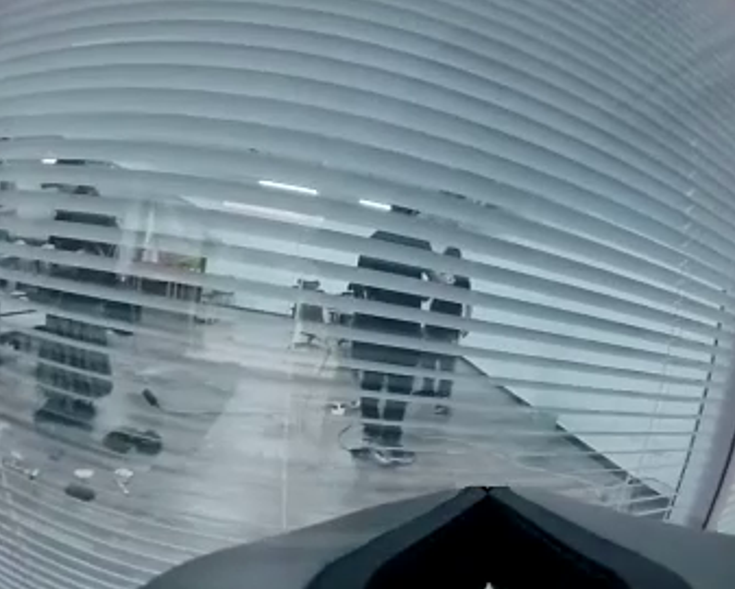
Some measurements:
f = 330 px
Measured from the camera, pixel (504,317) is 22.8 centimeters away.
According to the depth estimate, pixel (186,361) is 23.1 centimeters from the camera.
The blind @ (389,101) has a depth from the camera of 22.6 centimeters.
